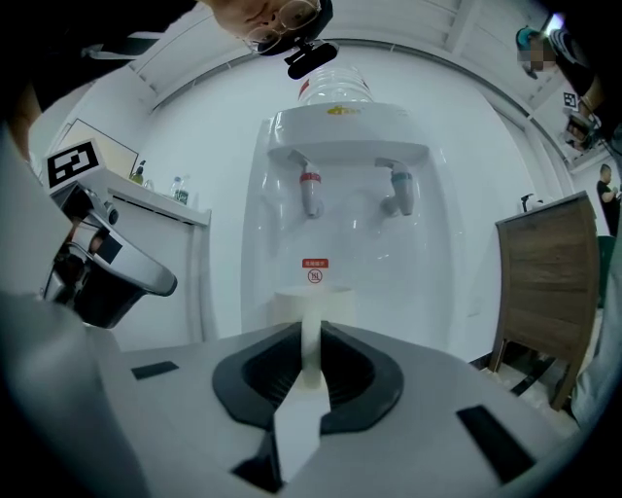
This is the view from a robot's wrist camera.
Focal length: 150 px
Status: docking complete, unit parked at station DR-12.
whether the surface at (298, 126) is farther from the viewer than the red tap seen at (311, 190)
yes
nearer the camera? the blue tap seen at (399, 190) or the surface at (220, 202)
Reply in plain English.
In this photo, of the blue tap seen at (399, 190) and the surface at (220, 202), the one closer to the camera is the blue tap seen at (399, 190).
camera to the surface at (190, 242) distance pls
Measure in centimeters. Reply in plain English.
The camera's distance to the surface at (190, 242) comes out to 53.1 cm.
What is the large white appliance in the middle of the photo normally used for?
It is normally used for dispensing drinking water.
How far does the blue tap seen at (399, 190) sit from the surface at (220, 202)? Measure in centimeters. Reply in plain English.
The surface at (220, 202) and the blue tap seen at (399, 190) are 69.2 cm apart.
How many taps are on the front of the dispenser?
Two taps
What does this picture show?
A fisheye view of a white water dispenser with a pale mug in front of it, a gripper at the bottom, and people around the edges of a white room.
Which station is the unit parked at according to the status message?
The unit is parked at station DR-12.
